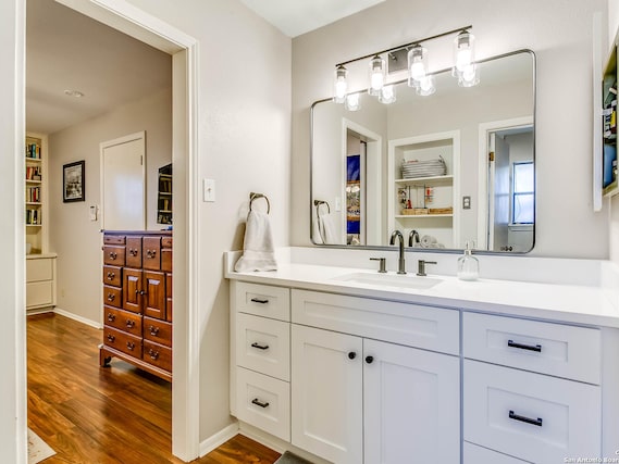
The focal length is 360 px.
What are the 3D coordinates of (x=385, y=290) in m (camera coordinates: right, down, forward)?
(0.30, 0.23, 1.40)

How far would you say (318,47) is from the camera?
2302 mm

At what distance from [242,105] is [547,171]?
1562mm

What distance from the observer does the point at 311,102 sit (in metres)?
2.33

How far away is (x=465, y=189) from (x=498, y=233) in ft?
0.86

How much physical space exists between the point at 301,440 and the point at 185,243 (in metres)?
1.06

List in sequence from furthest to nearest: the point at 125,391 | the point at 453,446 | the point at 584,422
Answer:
the point at 125,391
the point at 453,446
the point at 584,422

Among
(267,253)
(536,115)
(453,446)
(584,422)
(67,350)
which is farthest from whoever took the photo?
(67,350)

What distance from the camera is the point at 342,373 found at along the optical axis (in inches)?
59.8

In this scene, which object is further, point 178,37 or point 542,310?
point 178,37

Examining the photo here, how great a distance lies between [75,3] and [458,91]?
169cm

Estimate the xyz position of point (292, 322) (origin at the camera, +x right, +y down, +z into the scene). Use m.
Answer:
(-0.08, 0.42, 1.67)

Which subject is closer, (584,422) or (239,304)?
(584,422)

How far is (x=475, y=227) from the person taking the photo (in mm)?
1758

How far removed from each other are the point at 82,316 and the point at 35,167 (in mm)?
2119

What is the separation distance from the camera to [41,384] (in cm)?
256

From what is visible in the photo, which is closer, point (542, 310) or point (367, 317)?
point (542, 310)

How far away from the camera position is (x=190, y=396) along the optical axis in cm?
176

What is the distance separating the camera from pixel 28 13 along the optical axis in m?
2.09

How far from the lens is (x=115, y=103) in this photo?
11.9 feet

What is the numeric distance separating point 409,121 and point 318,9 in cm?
86

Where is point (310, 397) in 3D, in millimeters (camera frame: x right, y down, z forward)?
(6, 739, 1614)

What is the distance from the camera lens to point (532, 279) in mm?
1601
